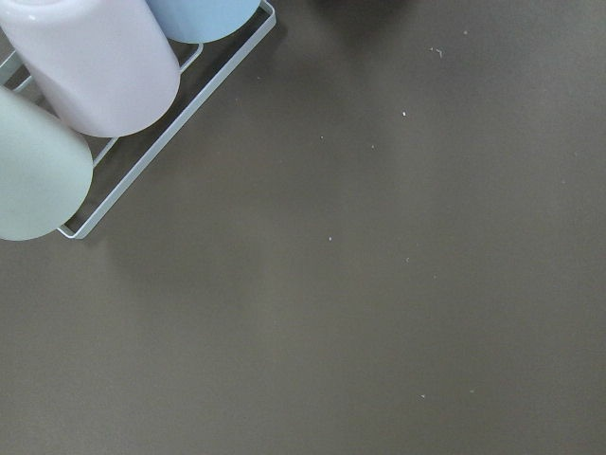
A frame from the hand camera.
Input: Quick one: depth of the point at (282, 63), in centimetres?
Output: Roughly 34.0 centimetres from the viewpoint.
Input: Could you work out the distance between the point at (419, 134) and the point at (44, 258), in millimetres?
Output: ~299 millimetres
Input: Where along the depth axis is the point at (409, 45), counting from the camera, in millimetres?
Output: 340 millimetres, roughly.
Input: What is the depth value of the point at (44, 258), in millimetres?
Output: Estimated at 331 millimetres.
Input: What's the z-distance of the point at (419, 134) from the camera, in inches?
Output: Estimated at 13.2 inches.
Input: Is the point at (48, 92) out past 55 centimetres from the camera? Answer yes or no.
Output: No
